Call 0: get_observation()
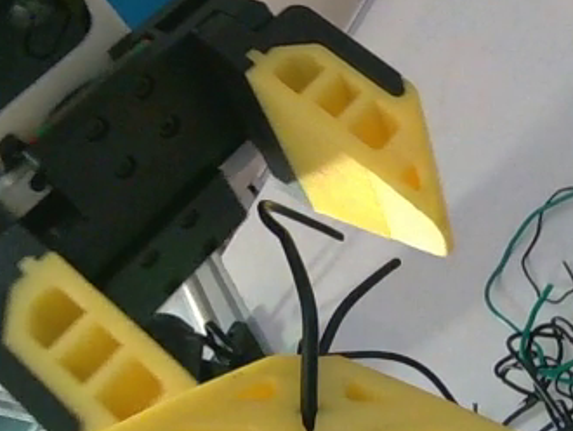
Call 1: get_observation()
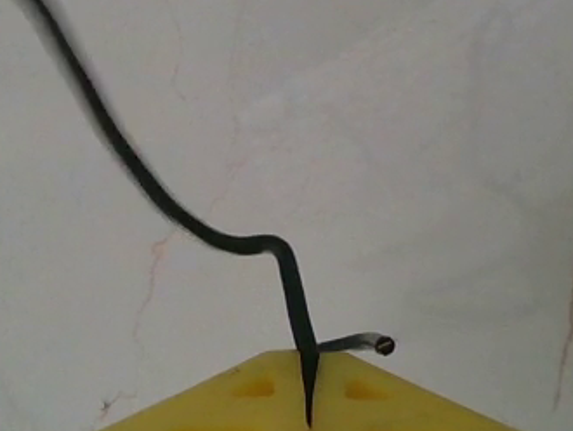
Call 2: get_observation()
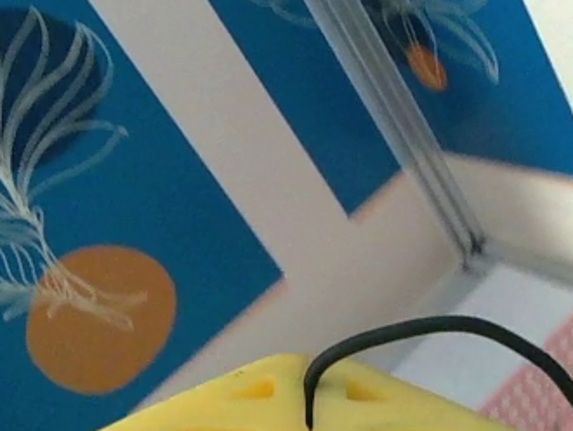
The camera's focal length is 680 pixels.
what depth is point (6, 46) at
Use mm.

It's about 657 millimeters away.

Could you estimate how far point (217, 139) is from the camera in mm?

About 769 millimeters from the camera.

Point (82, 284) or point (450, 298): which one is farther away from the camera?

Point (450, 298) is the more distant one.

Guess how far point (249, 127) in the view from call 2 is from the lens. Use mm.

About 782 millimeters from the camera.

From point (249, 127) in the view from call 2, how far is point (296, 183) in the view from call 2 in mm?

It comes to 92 millimeters.

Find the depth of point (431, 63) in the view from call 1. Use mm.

Roughly 119 millimeters.

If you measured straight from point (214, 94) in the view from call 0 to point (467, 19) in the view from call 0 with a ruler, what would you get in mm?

My estimate is 438 millimeters.

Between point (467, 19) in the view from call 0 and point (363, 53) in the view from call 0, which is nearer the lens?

I'd say point (363, 53) in the view from call 0.

